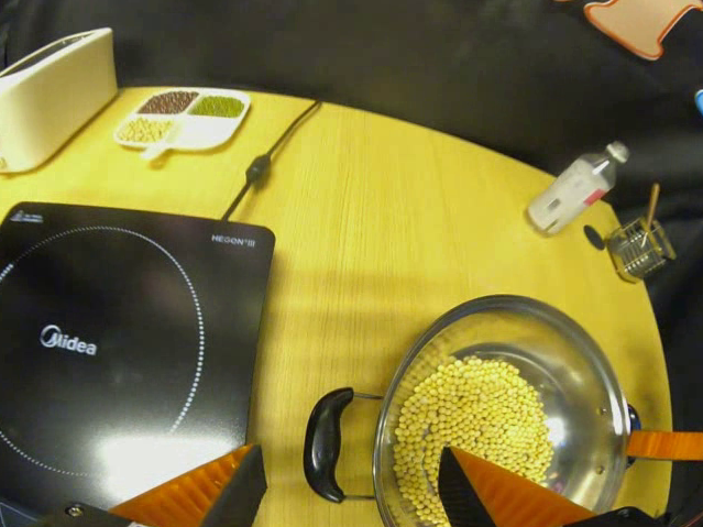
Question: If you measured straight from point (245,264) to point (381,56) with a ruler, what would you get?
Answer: ~357 millimetres.

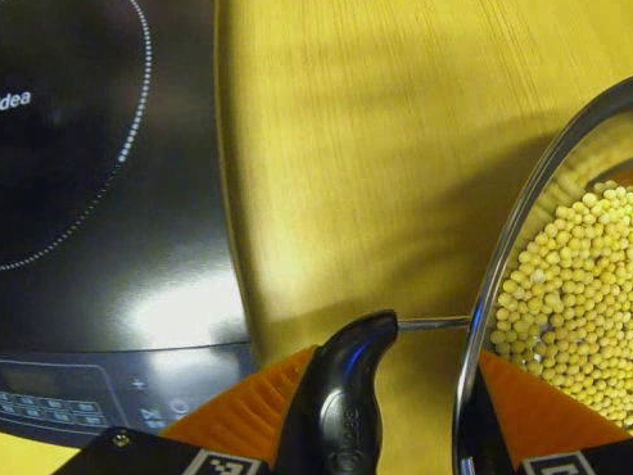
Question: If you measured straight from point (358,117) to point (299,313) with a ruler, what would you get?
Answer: ~132 millimetres.

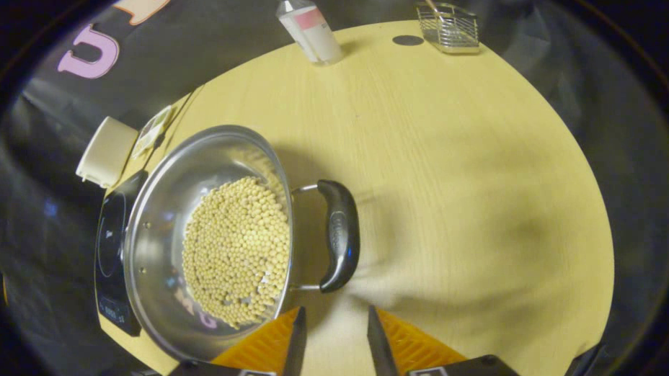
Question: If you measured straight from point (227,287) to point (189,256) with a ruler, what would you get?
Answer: ~84 millimetres.

